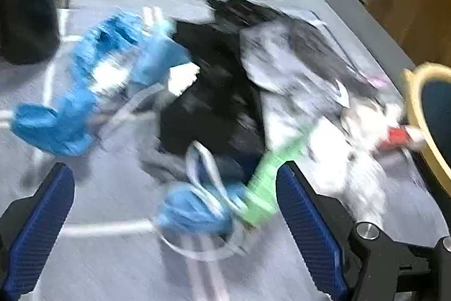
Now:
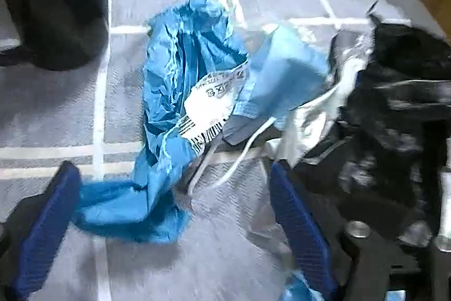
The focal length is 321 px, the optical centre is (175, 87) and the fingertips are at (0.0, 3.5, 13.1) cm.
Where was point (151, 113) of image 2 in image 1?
[76, 82]
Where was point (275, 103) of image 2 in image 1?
[162, 74]
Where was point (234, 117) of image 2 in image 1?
[134, 84]
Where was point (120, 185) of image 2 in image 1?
[43, 108]
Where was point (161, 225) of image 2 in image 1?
[72, 143]
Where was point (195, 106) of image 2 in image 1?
[100, 73]
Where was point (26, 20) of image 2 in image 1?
[2, 28]
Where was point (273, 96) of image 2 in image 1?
[160, 69]
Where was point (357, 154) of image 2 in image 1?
[197, 89]
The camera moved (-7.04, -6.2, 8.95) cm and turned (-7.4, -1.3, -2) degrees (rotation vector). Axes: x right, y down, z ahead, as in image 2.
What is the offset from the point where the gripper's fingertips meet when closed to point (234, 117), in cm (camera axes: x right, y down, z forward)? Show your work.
In image 1: (134, 84)
Lens distortion: small
With the camera's turn undone = (134, 84) rotated by (7.4, 1.3, 2) degrees = (142, 41)
Shift in x = 142 - 234 = -92 px
Pixels from centre = 142 - 175 = -33 px
Depth = (focal length * move right - pixels from centre * move ahead) / shift = (321 * (-7.04) - (-33) * 8.95) / (-92) = (-2259.84 - (-295.35)) / (-92) = -1964.49 / (-92) = 21.4 cm
Right of the camera = (x - centre x) * depth / focal length = (234 - 175) * 21.4 / 321 = 3.9 cm
Down from the camera = (y - centre y) * depth / focal length = (117 - 87) * 21.4 / 321 = 2.0 cm
From the fingertips = (right, down, depth) - fingertips = (3.9, 2.0, 21.4) - (0.0, 3.5, 13.1) = (3.9, -1.5, 8.3) cm
Between the fingers? no
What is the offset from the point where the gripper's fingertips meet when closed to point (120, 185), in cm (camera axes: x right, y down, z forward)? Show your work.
In image 1: (43, 108)
Lens distortion: small
With the camera's turn undone = (43, 108) rotated by (7.4, 1.3, 2) degrees = (51, 62)
Shift in y = 62 - 185 = -123 px
Pixels from centre = 62 - 87 = -25 px
Depth = (focal length * move down - pixels from centre * move ahead) / shift = (321 * (-6.2) - (-25) * 8.95) / (-123) = (-1990.2 - (-223.75)) / (-123) = -1766.45 / (-123) = 14.4 cm
Right of the camera ≈ -2.6 cm
Down from the camera ≈ 4.6 cm
From the fingertips = (right, down, depth) - fingertips = (-2.6, 4.6, 14.4) - (0.0, 3.5, 13.1) = (-2.6, 1.1, 1.3) cm
Between the fingers? maybe
